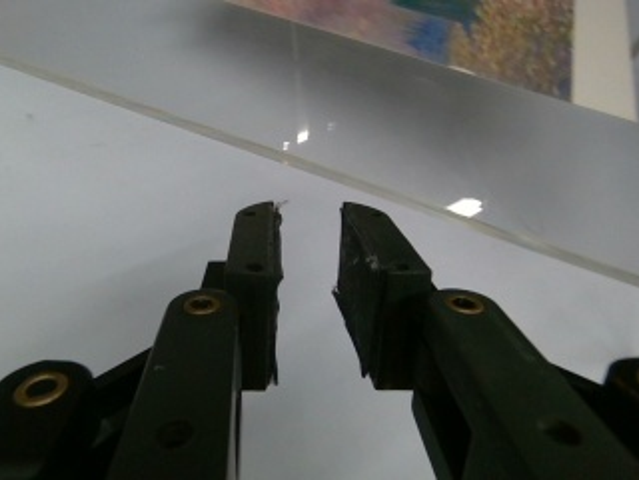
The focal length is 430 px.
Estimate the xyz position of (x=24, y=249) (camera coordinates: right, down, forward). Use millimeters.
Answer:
(-90, 3, 124)

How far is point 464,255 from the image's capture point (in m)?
0.182

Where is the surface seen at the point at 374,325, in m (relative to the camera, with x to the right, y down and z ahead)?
(0.010, 0.016, 0.081)

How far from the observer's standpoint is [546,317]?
7.12 inches

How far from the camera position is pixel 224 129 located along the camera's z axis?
0.565 feet

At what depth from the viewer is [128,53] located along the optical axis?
0.572ft

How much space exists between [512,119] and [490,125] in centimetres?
1.8

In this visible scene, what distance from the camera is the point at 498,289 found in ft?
0.589

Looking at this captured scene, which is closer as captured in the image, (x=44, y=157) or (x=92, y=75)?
(x=44, y=157)

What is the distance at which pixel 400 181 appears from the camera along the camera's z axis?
0.624 ft

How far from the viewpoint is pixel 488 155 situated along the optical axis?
0.716 feet

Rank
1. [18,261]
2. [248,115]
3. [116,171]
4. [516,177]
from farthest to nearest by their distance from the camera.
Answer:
[516,177], [248,115], [116,171], [18,261]

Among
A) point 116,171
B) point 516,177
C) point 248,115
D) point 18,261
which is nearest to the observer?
point 18,261

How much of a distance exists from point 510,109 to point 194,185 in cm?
18.0

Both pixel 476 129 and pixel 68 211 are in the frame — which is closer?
pixel 68 211

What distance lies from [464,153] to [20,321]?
193mm

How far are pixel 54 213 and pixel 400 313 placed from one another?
115 mm

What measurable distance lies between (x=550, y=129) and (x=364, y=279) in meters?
0.209

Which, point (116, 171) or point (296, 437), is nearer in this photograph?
point (296, 437)

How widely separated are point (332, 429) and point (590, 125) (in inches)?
9.21

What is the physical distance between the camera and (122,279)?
13.0 centimetres

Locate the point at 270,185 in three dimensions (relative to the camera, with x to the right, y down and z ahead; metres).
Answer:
(-0.019, -0.021, 0.166)

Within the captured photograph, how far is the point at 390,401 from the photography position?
141 millimetres
